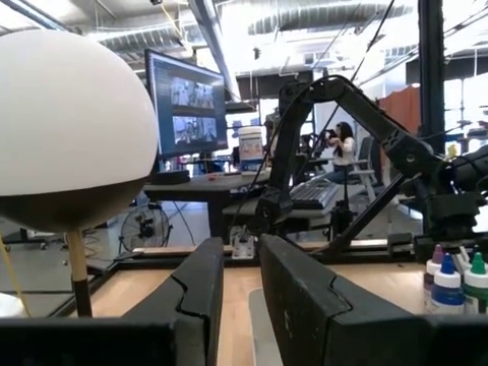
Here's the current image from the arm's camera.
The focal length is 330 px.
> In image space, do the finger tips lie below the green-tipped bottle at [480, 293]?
No
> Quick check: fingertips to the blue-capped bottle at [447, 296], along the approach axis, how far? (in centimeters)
Roughly 23.2 centimeters
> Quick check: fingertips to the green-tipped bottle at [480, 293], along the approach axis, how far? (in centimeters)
Roughly 23.4 centimeters
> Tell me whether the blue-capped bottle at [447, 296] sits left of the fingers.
No
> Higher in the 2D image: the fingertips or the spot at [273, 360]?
The fingertips
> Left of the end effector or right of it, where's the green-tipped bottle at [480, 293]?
Right
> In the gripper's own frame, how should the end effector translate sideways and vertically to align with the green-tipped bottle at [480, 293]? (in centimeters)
32.1 centimeters to the right, 20.3 centimeters down
